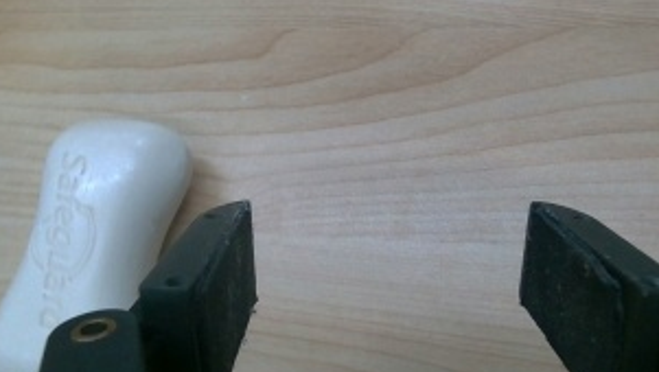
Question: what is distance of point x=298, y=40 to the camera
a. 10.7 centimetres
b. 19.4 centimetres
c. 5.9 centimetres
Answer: b.

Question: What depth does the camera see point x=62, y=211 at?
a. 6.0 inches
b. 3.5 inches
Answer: a.

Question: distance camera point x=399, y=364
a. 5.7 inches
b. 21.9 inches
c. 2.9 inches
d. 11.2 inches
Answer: a.

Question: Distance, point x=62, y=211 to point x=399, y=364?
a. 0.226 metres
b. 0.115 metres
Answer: b.

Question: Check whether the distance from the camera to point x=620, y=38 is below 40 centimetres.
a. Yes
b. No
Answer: a.

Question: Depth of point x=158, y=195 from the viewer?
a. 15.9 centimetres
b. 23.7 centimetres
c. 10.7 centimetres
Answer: a.

